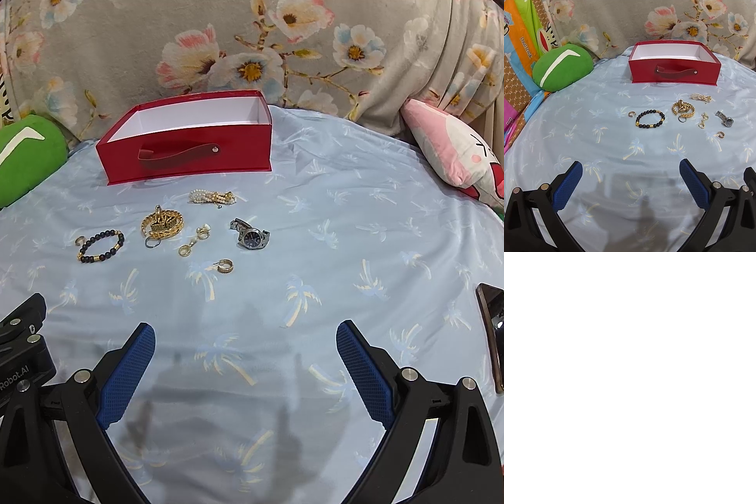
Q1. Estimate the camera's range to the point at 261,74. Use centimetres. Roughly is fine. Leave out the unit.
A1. 54

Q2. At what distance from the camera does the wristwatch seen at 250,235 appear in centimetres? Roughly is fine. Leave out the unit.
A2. 28

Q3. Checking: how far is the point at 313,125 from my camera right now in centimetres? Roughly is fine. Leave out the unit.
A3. 53

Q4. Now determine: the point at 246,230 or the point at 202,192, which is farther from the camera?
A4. point at 202,192

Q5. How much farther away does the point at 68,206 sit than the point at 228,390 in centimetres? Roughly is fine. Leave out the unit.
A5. 20

